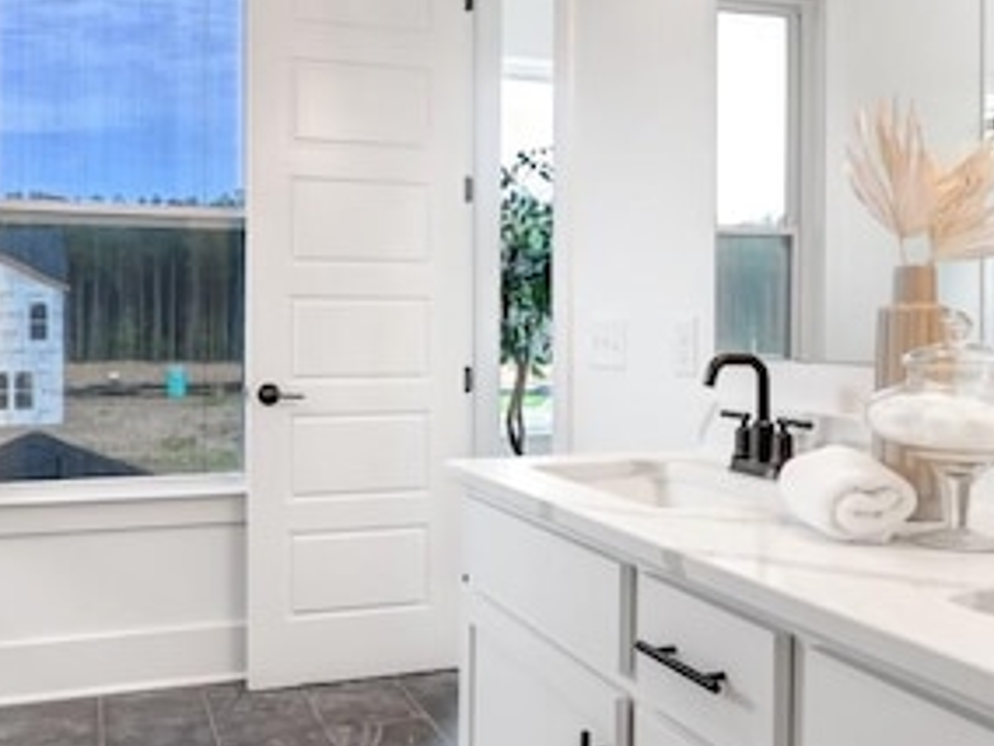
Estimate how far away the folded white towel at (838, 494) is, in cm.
112.9
